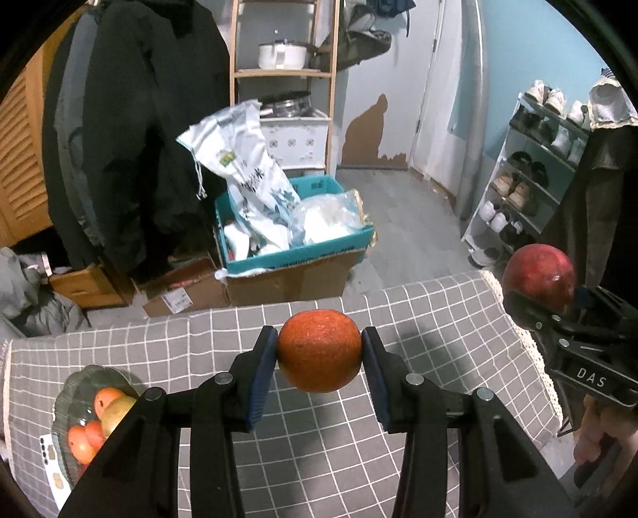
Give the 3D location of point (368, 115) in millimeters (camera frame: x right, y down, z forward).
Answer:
(341, -1023, 1376)

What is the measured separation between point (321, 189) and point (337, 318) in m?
0.663

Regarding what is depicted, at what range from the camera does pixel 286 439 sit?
0.251 meters

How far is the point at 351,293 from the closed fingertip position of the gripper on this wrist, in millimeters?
767

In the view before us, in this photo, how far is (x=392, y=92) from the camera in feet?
4.149

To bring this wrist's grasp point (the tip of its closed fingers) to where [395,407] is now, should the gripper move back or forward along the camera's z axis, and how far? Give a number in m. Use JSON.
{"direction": "back", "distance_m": 0.067}

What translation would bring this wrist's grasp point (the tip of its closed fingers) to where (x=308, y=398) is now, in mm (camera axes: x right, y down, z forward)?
(-11, 139, 166)

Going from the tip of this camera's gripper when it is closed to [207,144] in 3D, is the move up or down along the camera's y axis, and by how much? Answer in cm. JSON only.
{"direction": "up", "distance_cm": 27.1}

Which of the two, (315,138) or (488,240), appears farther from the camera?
(488,240)

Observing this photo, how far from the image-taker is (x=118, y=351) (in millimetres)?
279

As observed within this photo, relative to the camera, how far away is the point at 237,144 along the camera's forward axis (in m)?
0.470

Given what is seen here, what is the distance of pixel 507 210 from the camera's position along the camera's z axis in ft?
2.888

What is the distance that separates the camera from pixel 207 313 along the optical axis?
34.2 centimetres

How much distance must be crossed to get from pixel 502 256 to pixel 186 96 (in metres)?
1.429

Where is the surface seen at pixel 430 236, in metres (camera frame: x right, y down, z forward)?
(0.593, -0.172, 1.183)

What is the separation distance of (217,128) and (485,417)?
0.535 metres

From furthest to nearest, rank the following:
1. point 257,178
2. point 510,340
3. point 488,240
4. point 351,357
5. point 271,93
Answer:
point 488,240 → point 271,93 → point 257,178 → point 510,340 → point 351,357

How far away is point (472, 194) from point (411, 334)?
1.298 metres

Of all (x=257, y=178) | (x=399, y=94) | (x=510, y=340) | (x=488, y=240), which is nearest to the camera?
(x=510, y=340)

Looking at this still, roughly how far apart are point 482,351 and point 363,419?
25.1 cm

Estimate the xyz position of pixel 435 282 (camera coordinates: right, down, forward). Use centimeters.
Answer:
(22.4, 2.5, 42.8)

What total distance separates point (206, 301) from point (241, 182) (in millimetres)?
408

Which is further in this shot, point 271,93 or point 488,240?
point 488,240

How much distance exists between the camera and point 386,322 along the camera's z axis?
1.246ft

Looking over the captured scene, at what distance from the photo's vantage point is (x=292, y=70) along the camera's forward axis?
51.0 centimetres

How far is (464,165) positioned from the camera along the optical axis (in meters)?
1.188
